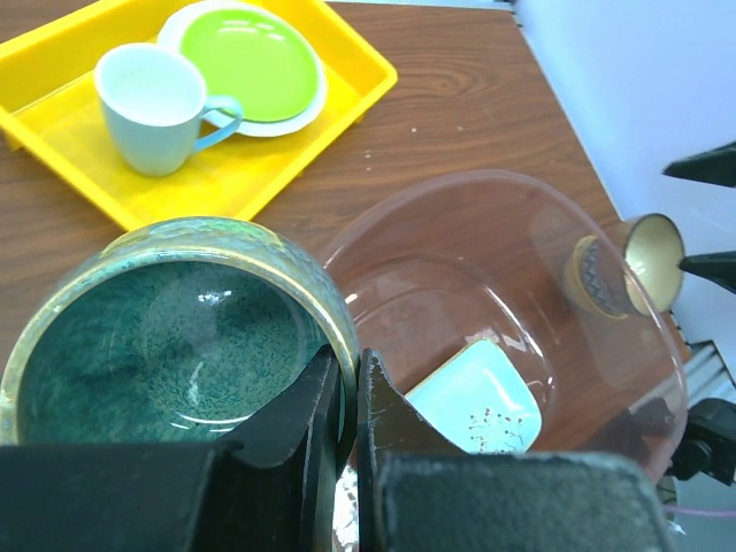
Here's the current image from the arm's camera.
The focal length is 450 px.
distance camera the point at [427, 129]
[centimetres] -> Around 64.2 centimetres.
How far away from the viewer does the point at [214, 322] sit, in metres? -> Depth: 0.163 metres.
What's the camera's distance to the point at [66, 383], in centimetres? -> About 12.9 centimetres.
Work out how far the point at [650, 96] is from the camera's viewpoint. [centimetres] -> 74.1 centimetres from the camera.
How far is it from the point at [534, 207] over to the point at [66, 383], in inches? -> Close to 17.6 inches.
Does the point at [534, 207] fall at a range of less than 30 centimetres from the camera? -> No.
